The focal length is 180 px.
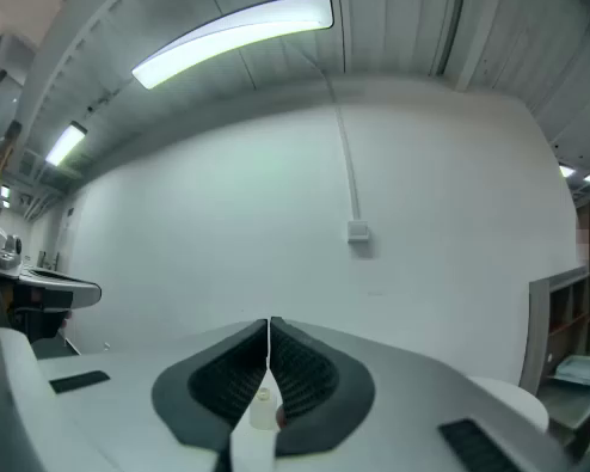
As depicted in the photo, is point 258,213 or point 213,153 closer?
point 258,213

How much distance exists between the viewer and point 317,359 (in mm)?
73

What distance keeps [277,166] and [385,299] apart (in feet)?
2.677

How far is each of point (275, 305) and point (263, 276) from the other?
5.44 inches

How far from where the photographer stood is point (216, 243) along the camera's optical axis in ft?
2.937

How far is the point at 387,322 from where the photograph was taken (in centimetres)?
66.0

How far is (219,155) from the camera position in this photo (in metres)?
1.055

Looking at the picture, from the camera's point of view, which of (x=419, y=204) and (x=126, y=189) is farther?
(x=126, y=189)

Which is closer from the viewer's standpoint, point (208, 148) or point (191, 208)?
point (191, 208)

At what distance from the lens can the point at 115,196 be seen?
127.5 centimetres

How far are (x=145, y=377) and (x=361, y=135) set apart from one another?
6.452ft

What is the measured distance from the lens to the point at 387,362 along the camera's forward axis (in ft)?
2.024

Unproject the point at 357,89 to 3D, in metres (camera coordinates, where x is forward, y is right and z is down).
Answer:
(0.980, 0.445, -0.964)

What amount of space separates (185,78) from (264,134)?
87.6 cm

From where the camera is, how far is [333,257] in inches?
30.14

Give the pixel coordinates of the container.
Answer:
[263, 405]

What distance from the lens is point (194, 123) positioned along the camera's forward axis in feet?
4.053

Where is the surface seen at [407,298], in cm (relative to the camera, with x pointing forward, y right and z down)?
(66.7, 45.7, 25.1)
